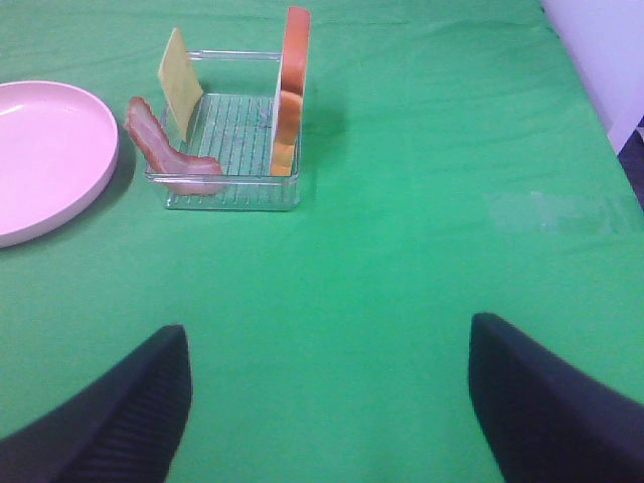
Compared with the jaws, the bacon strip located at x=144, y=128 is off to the left.
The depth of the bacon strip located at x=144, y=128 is seventeen inches.
